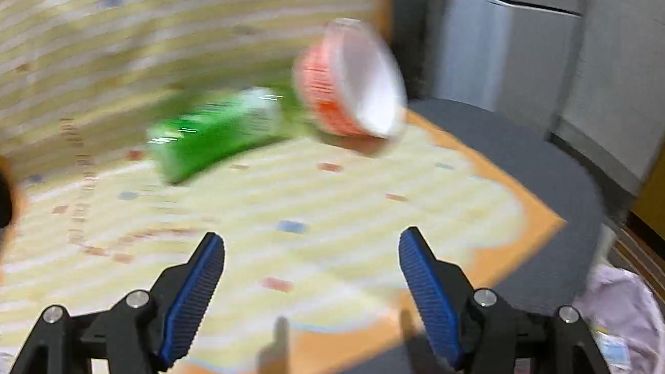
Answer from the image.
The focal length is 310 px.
If you covered the right half of this photo with your hand, would most of the green can located at (215, 132) still be visible?
(a) no (b) yes
b
If the green can located at (215, 132) were pushed to the left in the image, would it end up nearer the photo's centre?
(a) no (b) yes
a
